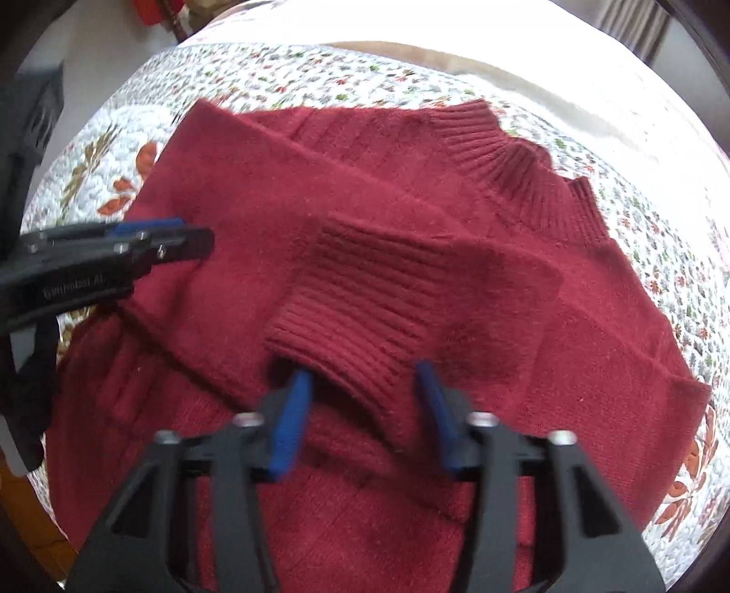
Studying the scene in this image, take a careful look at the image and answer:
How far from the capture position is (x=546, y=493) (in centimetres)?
5.1

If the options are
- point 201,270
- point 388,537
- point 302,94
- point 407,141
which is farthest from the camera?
point 302,94

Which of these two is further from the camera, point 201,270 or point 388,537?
point 201,270

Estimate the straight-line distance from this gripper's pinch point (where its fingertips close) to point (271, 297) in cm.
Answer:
6.3

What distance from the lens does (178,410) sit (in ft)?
0.40

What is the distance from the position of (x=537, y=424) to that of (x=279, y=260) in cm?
16.6

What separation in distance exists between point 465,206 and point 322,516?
7.48 inches

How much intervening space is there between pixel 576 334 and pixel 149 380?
0.26 metres

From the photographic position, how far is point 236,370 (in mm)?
127

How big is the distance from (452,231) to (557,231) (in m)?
0.08

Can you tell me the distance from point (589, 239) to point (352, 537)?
0.24 m

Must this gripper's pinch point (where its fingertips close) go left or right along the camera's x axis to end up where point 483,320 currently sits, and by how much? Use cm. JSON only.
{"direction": "right", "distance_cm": 5.1}

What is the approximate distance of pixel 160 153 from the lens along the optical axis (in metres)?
0.18

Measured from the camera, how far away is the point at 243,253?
0.14 metres

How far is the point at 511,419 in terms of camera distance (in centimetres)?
12.2

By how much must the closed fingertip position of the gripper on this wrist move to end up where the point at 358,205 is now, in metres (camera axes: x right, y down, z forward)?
(-0.005, -0.090, 0.023)

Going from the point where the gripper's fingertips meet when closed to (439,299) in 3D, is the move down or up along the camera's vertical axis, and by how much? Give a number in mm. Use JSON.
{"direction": "up", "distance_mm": 37}

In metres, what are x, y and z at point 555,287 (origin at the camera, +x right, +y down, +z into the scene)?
(0.093, -0.006, 0.115)

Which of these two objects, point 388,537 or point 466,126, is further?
point 466,126

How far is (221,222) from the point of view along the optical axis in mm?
150

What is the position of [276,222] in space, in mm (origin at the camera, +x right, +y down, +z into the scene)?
(-50, -43, 147)

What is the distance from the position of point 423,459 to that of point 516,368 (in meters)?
0.06

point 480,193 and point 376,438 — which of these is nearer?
point 376,438

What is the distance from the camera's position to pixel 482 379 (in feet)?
0.37

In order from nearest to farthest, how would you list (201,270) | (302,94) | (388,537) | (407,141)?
(388,537) < (201,270) < (407,141) < (302,94)

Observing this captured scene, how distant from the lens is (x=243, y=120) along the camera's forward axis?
163 millimetres

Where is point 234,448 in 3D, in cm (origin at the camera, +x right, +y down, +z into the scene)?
(-3.6, 4.1, 6.3)
